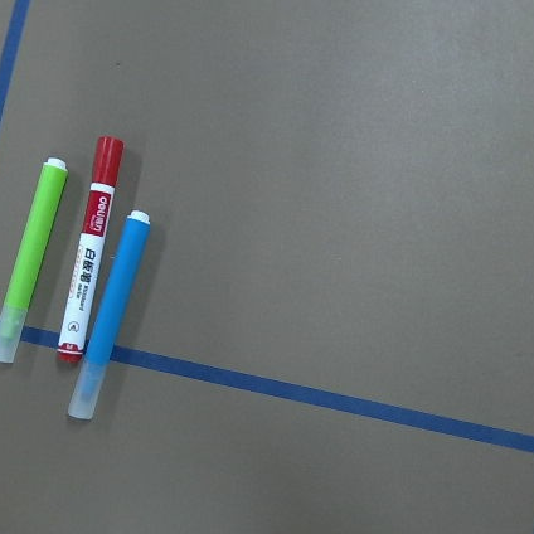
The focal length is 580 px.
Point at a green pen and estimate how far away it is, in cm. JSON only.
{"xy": [53, 174], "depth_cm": 37.2}
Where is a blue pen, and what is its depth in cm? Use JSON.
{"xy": [137, 226], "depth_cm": 36.5}
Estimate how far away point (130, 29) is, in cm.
38.7
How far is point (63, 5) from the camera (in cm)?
39.0
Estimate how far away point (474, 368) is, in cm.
36.2
